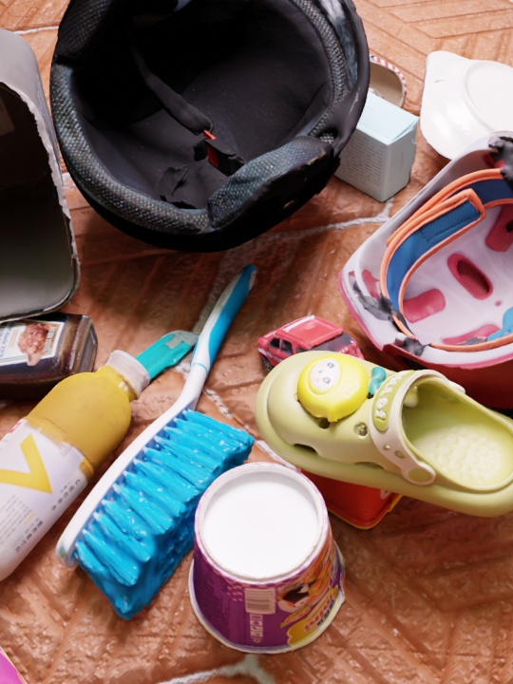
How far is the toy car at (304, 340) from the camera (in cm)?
68.2
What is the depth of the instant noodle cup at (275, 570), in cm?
58.2
